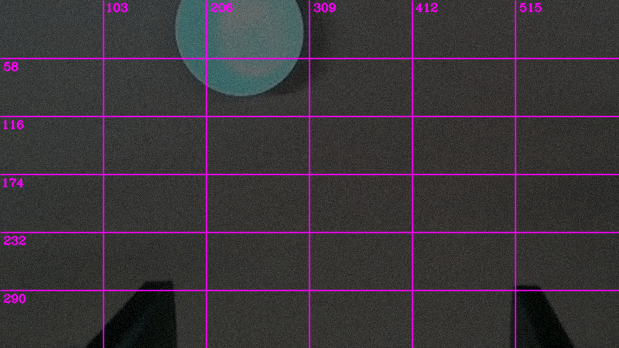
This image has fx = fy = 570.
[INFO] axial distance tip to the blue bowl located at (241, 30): 41.3 cm
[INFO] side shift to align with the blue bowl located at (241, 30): 12.8 cm to the left
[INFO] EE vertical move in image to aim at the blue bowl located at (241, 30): up
